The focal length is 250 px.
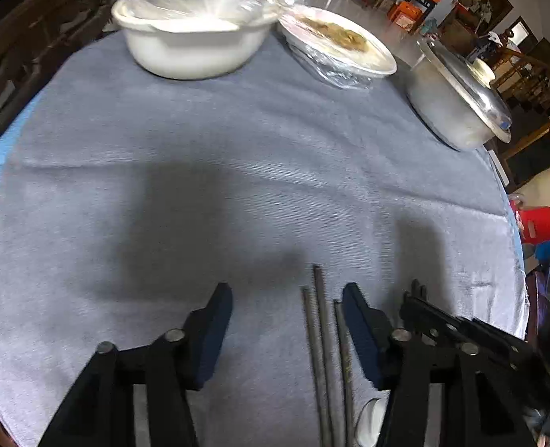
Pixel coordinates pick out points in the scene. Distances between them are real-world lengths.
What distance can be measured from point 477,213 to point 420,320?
246 mm

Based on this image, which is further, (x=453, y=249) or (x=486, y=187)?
(x=486, y=187)

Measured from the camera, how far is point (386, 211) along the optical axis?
0.214 meters

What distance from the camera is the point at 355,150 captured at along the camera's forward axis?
22.9 cm

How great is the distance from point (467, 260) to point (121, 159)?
377 millimetres

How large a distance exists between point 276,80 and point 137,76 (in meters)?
0.152

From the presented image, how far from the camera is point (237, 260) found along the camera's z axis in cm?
16.4

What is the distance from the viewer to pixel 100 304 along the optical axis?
12.8cm

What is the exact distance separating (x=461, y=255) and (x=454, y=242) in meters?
0.019

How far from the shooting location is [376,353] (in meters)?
0.069

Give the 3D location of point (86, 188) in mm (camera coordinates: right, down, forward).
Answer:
(-147, -27, 148)

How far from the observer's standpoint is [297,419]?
5.30 inches

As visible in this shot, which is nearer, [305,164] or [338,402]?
[338,402]

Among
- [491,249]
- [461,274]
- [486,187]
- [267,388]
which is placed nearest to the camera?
[267,388]

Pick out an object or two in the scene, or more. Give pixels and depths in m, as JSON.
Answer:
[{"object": "bowl", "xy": [189, 52], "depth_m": 0.173}, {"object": "table", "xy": [246, 175], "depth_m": 0.188}, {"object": "chopsticks", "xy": [319, 334], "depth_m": 0.161}]

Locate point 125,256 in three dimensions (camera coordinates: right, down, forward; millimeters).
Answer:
(-102, 22, 144)

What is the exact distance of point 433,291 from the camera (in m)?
0.201

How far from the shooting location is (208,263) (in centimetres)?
15.9
